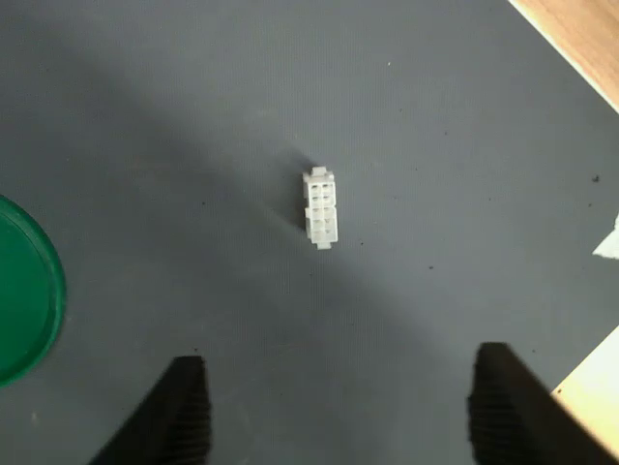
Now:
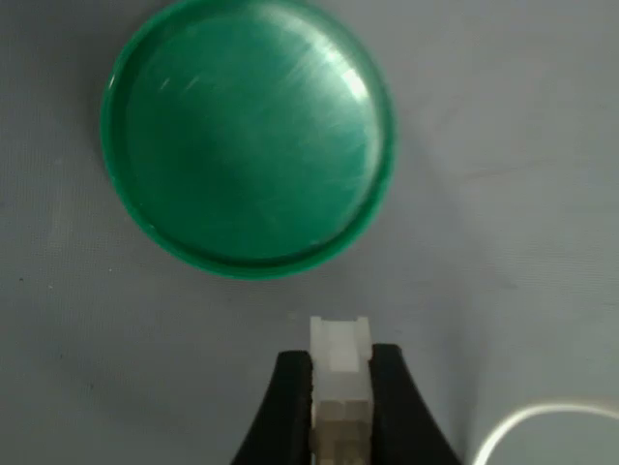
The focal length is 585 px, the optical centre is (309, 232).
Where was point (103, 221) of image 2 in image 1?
out of view
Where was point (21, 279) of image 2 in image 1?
out of view
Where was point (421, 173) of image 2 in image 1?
[96, 286]
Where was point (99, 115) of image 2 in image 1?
out of view
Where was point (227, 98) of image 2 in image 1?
out of view
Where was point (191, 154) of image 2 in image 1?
out of view
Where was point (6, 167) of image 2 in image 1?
out of view
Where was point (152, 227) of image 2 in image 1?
out of view
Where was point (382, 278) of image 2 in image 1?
[99, 373]
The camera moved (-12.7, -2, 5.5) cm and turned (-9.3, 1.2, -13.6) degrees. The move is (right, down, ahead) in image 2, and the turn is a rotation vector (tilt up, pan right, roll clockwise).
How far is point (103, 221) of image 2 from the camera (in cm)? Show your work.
Match in image 1: out of view, so can't triangulate
Estimated depth ≈ 19.1 cm
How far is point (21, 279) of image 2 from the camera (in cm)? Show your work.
Match in image 1: out of view, so can't triangulate
Estimated depth ≈ 19.8 cm
